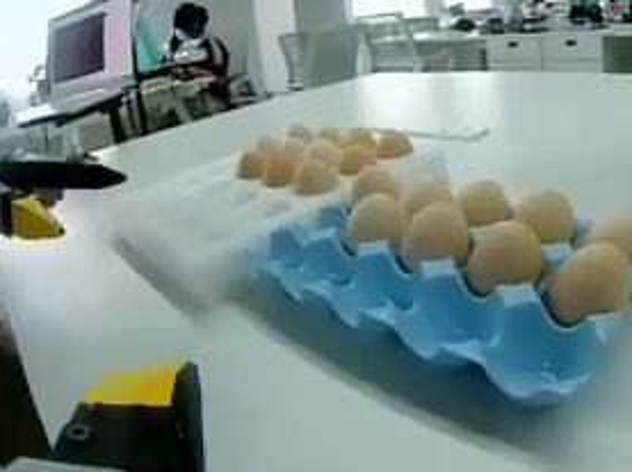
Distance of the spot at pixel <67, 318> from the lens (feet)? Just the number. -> 1.1
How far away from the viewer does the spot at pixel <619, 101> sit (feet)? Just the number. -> 2.2
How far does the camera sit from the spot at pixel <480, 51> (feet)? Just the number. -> 9.3
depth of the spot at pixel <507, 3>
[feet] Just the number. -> 16.0
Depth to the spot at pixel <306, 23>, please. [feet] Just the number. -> 14.1
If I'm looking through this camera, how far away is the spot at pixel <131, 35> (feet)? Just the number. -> 3.5
